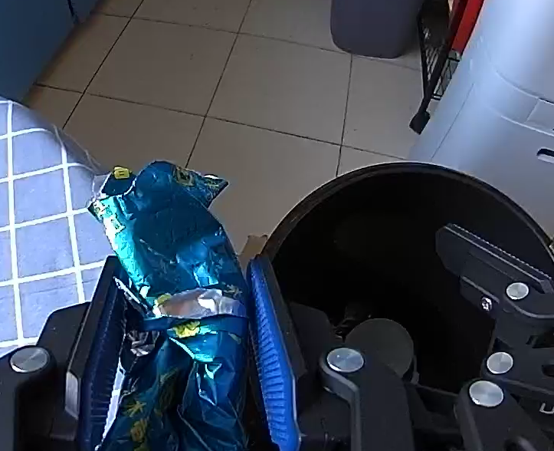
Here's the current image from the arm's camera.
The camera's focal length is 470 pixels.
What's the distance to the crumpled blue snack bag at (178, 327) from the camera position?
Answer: About 98 mm.
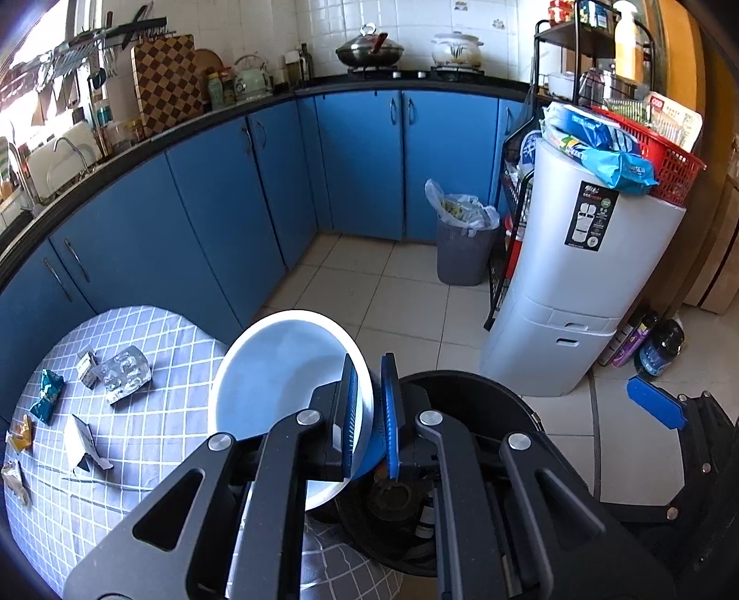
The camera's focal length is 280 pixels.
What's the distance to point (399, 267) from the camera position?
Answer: About 1269 mm.
